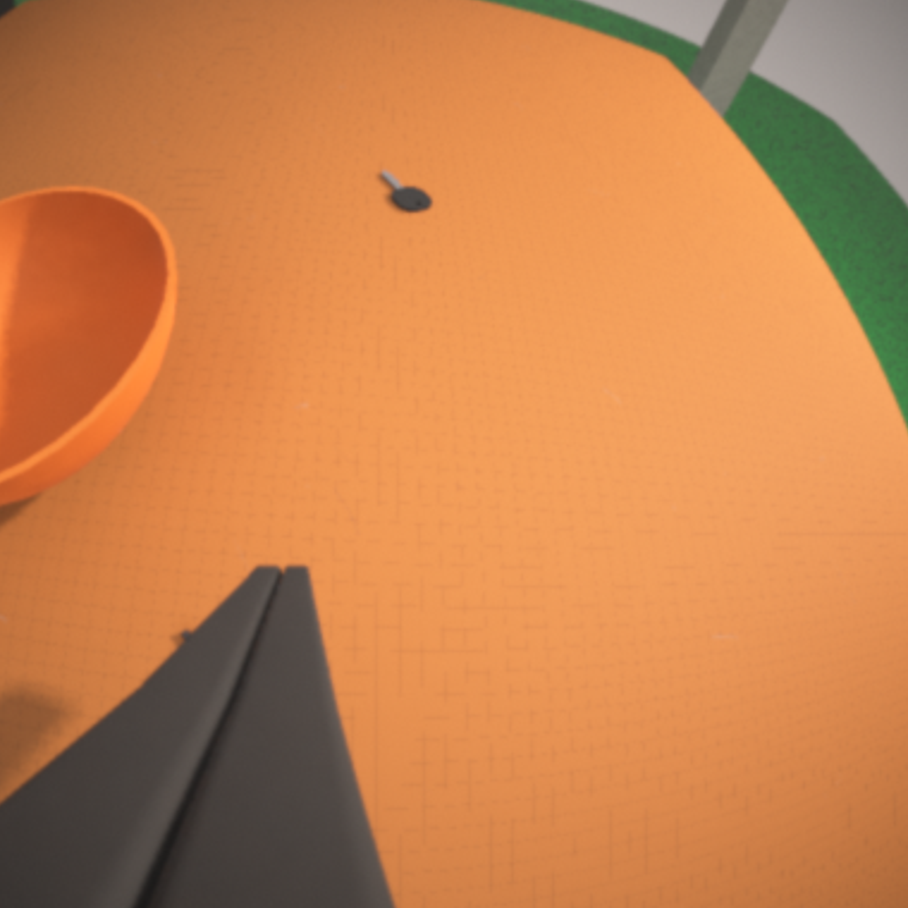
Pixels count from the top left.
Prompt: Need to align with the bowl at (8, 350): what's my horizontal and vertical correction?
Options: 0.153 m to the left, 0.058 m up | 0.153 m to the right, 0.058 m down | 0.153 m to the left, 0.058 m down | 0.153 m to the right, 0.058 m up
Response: 0.153 m to the left, 0.058 m up

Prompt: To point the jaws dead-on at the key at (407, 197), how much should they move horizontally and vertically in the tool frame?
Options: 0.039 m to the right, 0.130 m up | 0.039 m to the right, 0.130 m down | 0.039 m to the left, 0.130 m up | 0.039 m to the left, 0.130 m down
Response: 0.039 m to the right, 0.130 m up

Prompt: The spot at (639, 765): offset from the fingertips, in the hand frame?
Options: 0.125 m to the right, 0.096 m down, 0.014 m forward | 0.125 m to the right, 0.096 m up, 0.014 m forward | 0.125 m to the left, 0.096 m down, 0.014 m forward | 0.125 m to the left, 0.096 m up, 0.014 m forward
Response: 0.125 m to the right, 0.096 m down, 0.014 m forward

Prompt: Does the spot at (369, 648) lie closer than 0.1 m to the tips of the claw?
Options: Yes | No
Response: Yes

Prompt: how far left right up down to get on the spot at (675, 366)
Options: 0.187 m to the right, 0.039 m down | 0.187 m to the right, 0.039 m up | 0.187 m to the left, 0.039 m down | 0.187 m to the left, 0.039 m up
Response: 0.187 m to the right, 0.039 m up

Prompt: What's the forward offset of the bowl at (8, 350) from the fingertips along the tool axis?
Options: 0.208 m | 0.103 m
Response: 0.103 m

